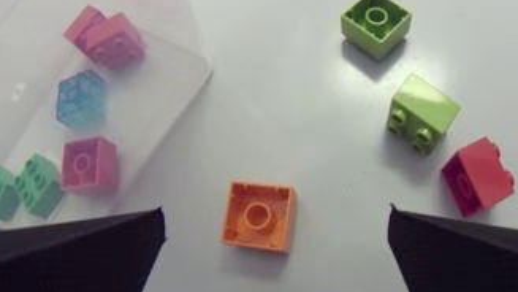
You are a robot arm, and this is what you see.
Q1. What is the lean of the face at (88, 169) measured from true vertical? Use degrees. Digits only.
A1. 4

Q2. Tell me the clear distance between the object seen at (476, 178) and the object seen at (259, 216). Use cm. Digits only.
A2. 8.0

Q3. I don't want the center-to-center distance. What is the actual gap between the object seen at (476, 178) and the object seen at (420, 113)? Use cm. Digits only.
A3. 1.1

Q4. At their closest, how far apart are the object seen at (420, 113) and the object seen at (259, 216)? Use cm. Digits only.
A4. 6.0

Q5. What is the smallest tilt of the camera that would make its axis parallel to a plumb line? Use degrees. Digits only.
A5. 24

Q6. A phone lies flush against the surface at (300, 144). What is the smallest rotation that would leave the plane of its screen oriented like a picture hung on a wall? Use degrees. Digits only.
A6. 90

